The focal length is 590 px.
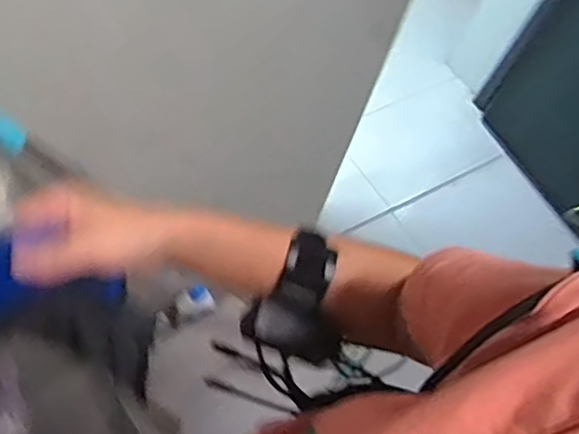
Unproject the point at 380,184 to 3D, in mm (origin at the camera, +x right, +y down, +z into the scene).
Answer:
(310, -116, 2153)

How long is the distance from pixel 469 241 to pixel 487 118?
400 mm

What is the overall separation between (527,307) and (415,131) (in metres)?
1.86

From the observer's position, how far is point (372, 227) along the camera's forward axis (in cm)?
175.5

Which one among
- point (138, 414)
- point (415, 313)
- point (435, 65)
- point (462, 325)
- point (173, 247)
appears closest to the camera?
point (462, 325)

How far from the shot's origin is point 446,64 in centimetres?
203.8

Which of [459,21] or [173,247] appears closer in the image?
[173,247]

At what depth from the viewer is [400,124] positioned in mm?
2074

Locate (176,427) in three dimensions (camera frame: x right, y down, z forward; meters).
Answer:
(-0.234, 0.432, 1.200)

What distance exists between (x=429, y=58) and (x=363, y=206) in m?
0.59

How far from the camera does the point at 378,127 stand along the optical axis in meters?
2.08

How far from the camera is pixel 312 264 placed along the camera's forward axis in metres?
0.44

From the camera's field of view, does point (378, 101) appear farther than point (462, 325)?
Yes

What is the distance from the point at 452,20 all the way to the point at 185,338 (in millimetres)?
1347

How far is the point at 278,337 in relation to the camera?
41.0 centimetres

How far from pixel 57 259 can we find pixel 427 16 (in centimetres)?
181.2

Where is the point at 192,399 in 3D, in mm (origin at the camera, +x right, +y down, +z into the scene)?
(-201, 373, 1198)

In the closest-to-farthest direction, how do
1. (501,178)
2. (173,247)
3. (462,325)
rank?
(462,325) → (173,247) → (501,178)

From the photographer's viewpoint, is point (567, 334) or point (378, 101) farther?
point (378, 101)

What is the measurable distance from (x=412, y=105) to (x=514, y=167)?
14.78 inches

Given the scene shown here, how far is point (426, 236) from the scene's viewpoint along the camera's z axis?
178.8cm

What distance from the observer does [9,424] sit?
3.020ft

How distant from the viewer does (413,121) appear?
206.2 centimetres
